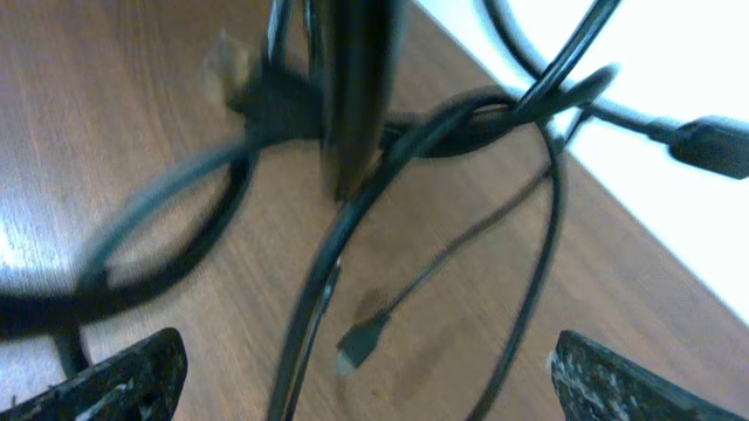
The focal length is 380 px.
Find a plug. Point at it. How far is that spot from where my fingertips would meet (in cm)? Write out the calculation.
Where the fingertips would meet: at (370, 349), depth ≈ 9.5 cm
Plug: at (357, 344), depth ≈ 30.3 cm
Ahead = object depth − fingertip depth = 30.3 − 9.5 = 20.8 cm
Right of the fingertips ≈ -1.1 cm
Down from the fingertips ≈ 7.3 cm
Distance = √(ahead² + right² + down²) = √(20.8² + (-1.1)² + 7.3²) = 22.1 cm
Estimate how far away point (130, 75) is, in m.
0.424
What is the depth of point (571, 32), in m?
0.420
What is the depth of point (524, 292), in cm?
35.2
